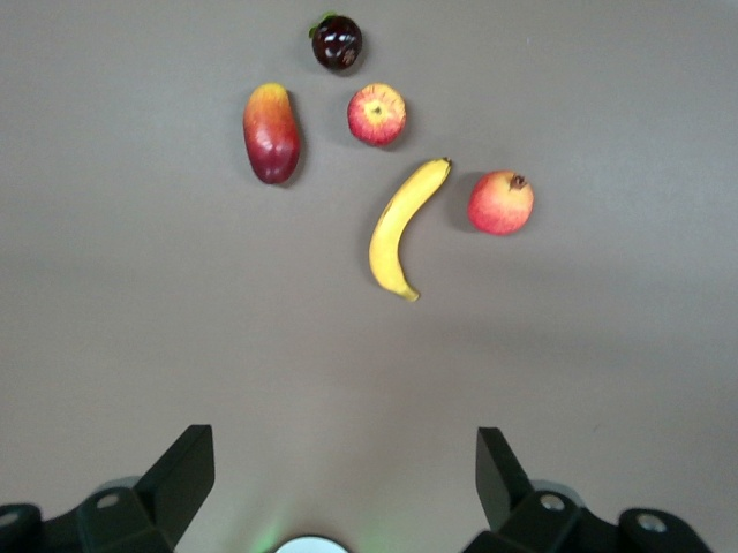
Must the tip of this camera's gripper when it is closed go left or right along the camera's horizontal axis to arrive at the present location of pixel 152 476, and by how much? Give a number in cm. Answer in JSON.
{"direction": "left", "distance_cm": 4.8}

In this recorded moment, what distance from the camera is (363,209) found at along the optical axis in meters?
0.605

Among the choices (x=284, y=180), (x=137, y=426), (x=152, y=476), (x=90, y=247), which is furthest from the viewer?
(x=137, y=426)

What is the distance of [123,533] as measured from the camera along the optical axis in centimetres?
8.9

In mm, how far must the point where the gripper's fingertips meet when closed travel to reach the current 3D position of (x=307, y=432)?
548

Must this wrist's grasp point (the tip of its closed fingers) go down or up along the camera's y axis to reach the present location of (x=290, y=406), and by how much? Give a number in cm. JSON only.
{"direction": "down", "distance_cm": 12.5}

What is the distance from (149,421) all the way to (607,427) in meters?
0.690

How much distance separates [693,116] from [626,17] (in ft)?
0.490

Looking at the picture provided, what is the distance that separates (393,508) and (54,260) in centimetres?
62.8

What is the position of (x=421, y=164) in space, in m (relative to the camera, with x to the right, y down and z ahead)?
(0.064, -0.155, 0.589)

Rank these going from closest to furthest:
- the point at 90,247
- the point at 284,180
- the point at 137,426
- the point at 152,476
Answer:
the point at 152,476 < the point at 284,180 < the point at 90,247 < the point at 137,426

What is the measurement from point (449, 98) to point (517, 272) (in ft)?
0.810

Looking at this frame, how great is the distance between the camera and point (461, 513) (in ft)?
2.274

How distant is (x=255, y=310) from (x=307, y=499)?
1.034 feet

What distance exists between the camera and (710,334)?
61.5 centimetres

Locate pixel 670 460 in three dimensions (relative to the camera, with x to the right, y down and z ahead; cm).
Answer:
(44.1, 26.5, 65.6)

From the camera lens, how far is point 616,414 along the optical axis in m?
0.645

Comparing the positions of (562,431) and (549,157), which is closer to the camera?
(549,157)

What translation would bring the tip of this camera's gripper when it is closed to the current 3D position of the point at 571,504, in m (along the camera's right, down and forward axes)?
(0.057, -0.010, -0.060)

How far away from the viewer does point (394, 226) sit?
1.865 ft

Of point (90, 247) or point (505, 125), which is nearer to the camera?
point (505, 125)

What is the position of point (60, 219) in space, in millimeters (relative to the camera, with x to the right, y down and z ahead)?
(-441, -88, 625)

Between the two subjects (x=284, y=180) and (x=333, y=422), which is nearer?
(x=284, y=180)

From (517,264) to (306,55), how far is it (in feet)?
1.276

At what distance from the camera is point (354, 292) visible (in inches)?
24.79

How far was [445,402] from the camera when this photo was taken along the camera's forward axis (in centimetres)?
65.6

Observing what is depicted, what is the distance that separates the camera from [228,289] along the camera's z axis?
638mm
